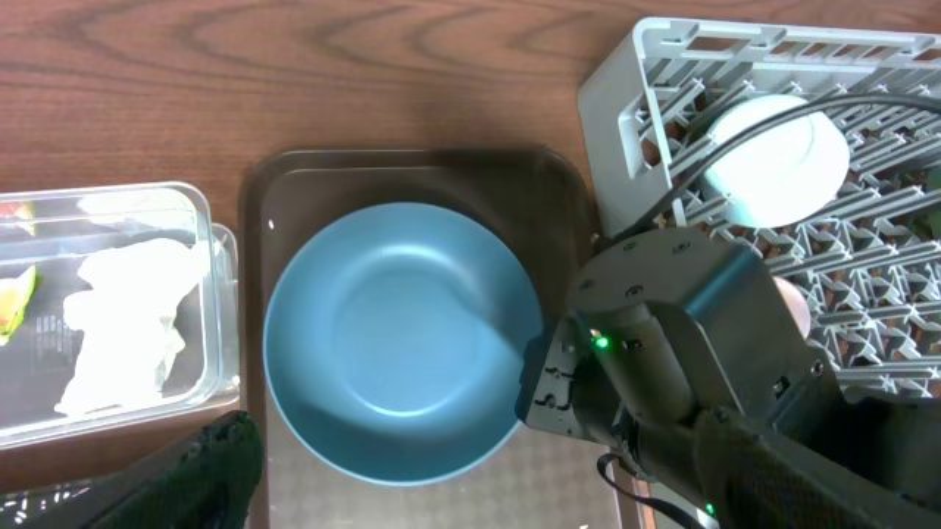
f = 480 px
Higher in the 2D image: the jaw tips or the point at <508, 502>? the jaw tips
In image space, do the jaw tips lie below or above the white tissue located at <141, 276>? below
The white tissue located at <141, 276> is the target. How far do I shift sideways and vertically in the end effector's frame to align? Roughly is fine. left: 23 cm and down: 8 cm
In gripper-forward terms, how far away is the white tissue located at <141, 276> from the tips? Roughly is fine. 22 cm
